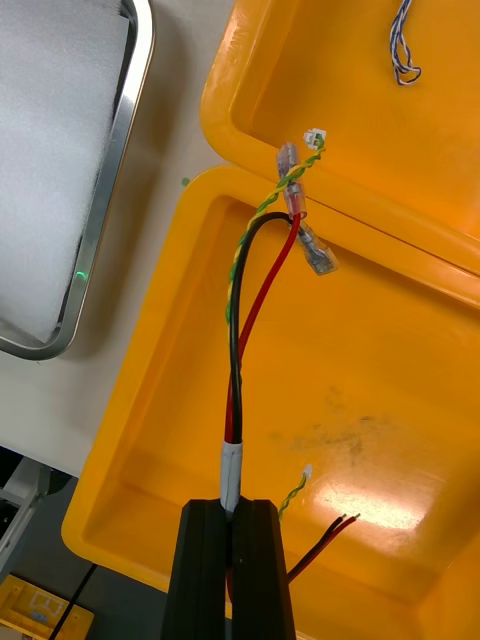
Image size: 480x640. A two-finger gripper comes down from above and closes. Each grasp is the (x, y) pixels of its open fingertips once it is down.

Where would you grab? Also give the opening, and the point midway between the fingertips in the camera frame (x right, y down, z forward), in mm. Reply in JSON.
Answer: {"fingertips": [[322, 507], [329, 550]], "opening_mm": 44, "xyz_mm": [73, 162, 302]}

